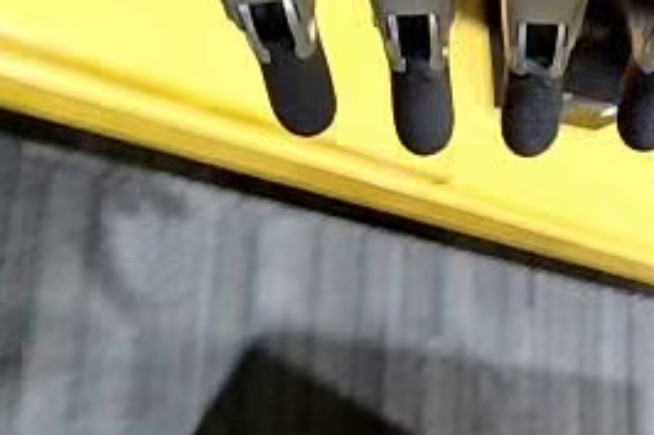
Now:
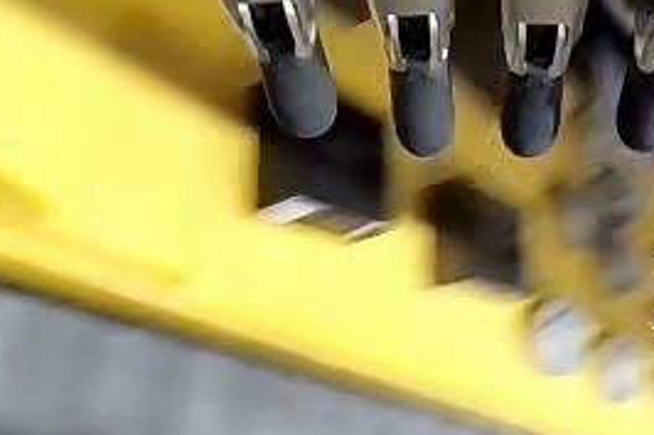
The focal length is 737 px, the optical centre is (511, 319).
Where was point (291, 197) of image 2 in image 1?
hidden
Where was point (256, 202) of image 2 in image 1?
hidden
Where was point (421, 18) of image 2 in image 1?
on the gripper
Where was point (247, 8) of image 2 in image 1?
on the gripper
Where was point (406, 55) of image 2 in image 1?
on the gripper
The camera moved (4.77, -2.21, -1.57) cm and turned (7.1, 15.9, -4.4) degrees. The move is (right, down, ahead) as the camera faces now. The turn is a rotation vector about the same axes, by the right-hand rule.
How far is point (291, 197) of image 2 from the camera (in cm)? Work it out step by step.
In image 1: hidden, so can't triangulate
Depth ≈ 47.8 cm
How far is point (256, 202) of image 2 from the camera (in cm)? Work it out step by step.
In image 1: hidden, so can't triangulate
Depth ≈ 47.3 cm
